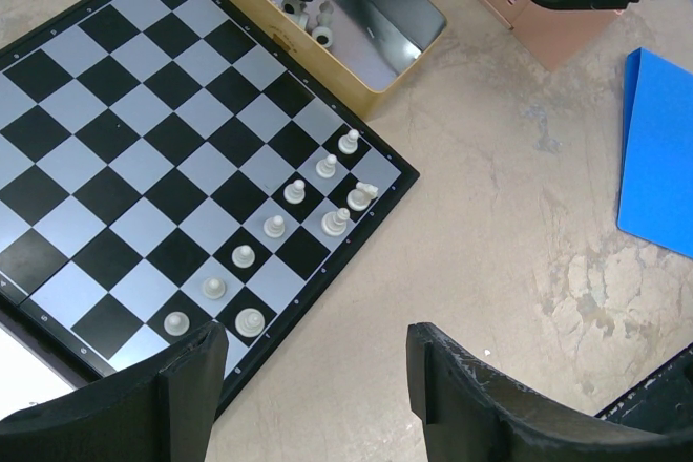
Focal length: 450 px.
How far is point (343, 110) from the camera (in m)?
0.381
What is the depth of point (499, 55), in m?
0.472
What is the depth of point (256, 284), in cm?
32.5
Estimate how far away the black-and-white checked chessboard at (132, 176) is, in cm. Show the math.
Actual span ≈ 27.9 cm
Opposite edges: (15, 315), (257, 28)
Apparent span = √((257 − 15)² + (315 − 28)²) = 375 px
Depth = focal length × actual span ÷ apparent span = 450 × 27.9 ÷ 375 = 33.5 cm
